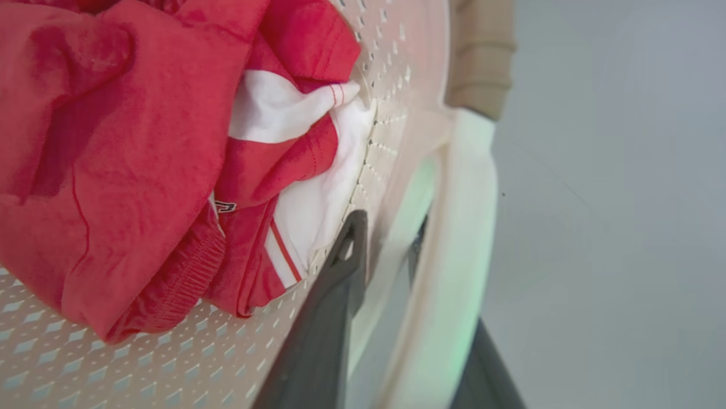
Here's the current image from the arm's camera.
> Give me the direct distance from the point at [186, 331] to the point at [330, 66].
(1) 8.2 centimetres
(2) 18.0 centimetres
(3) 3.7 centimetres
(2)
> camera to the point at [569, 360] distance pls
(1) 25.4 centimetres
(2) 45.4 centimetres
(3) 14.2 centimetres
(1)
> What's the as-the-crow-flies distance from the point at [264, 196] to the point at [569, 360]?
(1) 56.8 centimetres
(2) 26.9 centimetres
(2)
